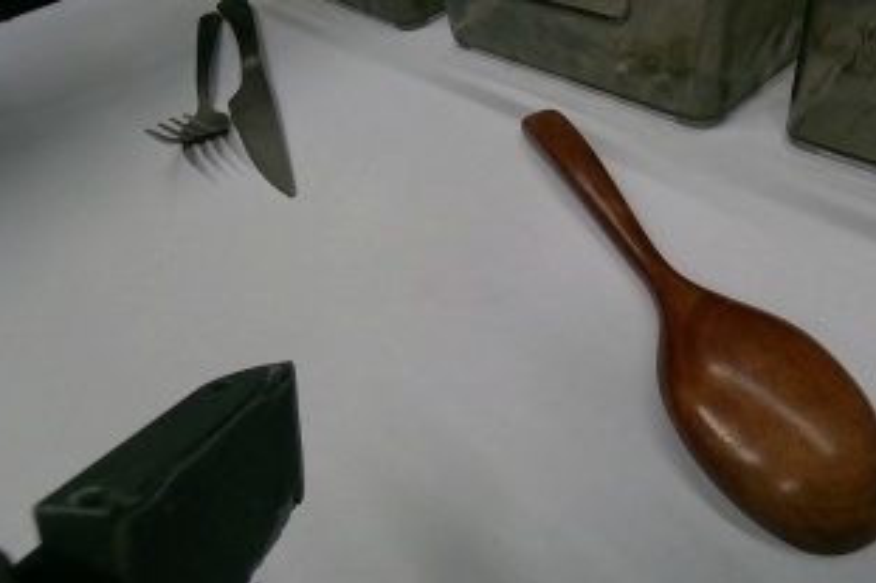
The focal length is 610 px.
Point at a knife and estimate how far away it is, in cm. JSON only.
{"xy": [252, 105], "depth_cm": 28.8}
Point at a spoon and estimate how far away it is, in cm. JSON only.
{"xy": [764, 401], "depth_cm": 13.1}
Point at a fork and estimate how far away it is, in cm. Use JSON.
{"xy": [204, 125], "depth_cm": 27.8}
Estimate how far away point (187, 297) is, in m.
0.207
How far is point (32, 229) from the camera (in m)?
0.251
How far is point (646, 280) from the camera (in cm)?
17.3
